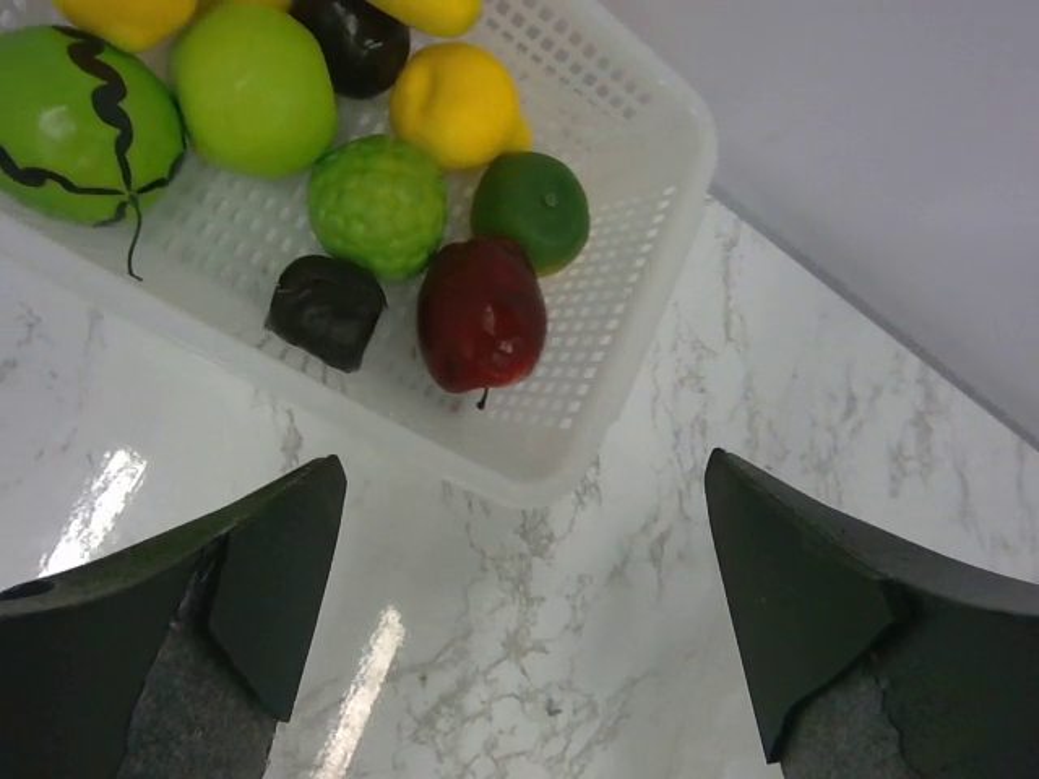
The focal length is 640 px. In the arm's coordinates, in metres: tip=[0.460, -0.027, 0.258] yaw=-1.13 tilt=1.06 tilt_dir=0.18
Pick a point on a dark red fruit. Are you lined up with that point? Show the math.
Dark red fruit: pixel (481, 304)
Going straight down, the gripper lands at: (353, 471)
Gap right in the picture: about 0.049 m
Gap up in the picture: about 0.085 m
Picture right, in the arm's axes = (cos(yaw), sin(yaw)) = (cos(-1.13), sin(-1.13)) = (0.427, -0.904)
Picture up, in the arm's axes = (-sin(yaw), cos(yaw)) = (0.904, 0.427)
Move = gap right * picture right + gap up * picture up = 0.049 * (0.427, -0.904) + 0.085 * (0.904, 0.427) = (0.098, -0.008) m
Goal = tip + move = (0.460, -0.027) + (0.098, -0.008) = (0.558, -0.035) m
Distance to move = sqrt(0.098^2 + (-0.008)^2) = 0.098 m
Lined up (within 0.02 m)? 0.098 >= 0.02, so no
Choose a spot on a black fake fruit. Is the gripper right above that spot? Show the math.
Black fake fruit: pixel (330, 301)
Going straight down, the gripper lands at: (353, 471)
Gap right in the picture: about -0.024 m
Gap up in the picture: about 0.084 m
Picture right, in the arm's axes = (cos(yaw), sin(yaw)) = (cos(-1.13), sin(-1.13)) = (0.427, -0.904)
Picture up, in the arm's axes = (-sin(yaw), cos(yaw)) = (0.904, 0.427)
Move = gap right * picture right + gap up * picture up = -0.024 * (0.427, -0.904) + 0.084 * (0.904, 0.427) = (0.066, 0.058) m
Goal = tip + move = (0.460, -0.027) + (0.066, 0.058) = (0.526, 0.031) m
Distance to move = sqrt(0.066^2 + 0.058^2) = 0.088 m
Lined up (within 0.02 m)? 0.088 >= 0.02, so no
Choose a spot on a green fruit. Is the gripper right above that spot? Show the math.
Green fruit: pixel (377, 190)
Going straight down, the gripper lands at: (353, 471)
Gap right in the picture: about -0.005 m (measured in the arm's xy plane; from this camera angle, the point appears right of the landing spot)
Gap up in the picture: about 0.139 m
Picture right, in the arm's axes = (cos(yaw), sin(yaw)) = (cos(-1.13), sin(-1.13)) = (0.427, -0.904)
Picture up, in the arm's axes = (-sin(yaw), cos(yaw)) = (0.904, 0.427)
Move = gap right * picture right + gap up * picture up = -0.005 * (0.427, -0.904) + 0.139 * (0.904, 0.427) = (0.124, 0.064) m
Goal = tip + move = (0.460, -0.027) + (0.124, 0.064) = (0.584, 0.037) m
Distance to move = sqrt(0.124^2 + 0.064^2) = 0.140 m
Lined up (within 0.02 m)? 0.140 >= 0.02, so no
